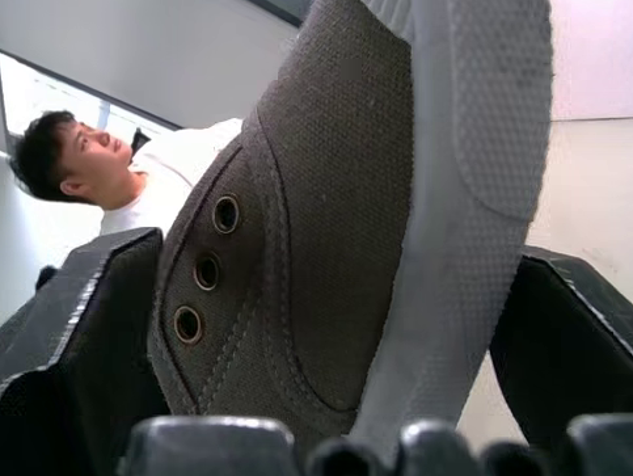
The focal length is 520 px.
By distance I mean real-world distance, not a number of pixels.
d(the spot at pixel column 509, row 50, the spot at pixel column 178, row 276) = 7.6cm
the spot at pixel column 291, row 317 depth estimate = 9.9cm
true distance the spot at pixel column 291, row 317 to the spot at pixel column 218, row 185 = 3.1cm
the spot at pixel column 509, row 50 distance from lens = 7.5cm
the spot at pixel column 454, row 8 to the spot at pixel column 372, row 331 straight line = 5.6cm
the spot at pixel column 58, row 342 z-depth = 5.9cm
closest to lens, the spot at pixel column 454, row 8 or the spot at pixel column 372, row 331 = the spot at pixel column 454, row 8
